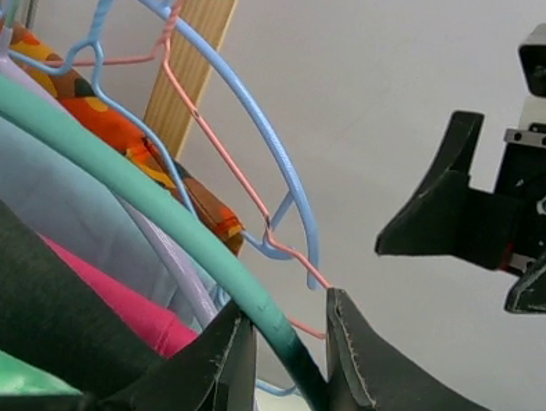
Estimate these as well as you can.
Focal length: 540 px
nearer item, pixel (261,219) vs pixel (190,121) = pixel (190,121)
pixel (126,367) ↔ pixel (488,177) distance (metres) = 0.556
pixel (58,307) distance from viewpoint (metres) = 0.255
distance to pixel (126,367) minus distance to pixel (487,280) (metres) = -0.483
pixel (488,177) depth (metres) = 0.681
